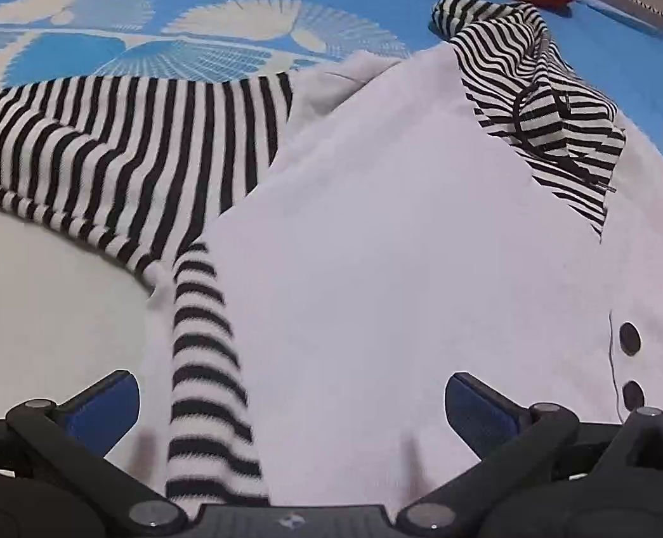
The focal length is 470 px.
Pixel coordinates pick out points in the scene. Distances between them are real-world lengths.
I'd like to know the distance between the spot at pixel (434, 147) and the spot at pixel (80, 151). 25.2 centimeters
Need depth of the spot at pixel (110, 433) from the camera. 11.3 centimeters
how far behind the spot at pixel (295, 422), depth-wise, is the spot at pixel (434, 147)? 12.9 centimeters
please estimate depth for the spot at pixel (286, 465) 20.1 centimeters
What's the depth to the spot at pixel (614, 237)? 30.9 centimeters
I'd like the distance from the camera to the spot at pixel (626, 138). 37.8 centimeters
The spot at pixel (110, 433) from the spot at pixel (286, 465), distance? 10.6 centimeters
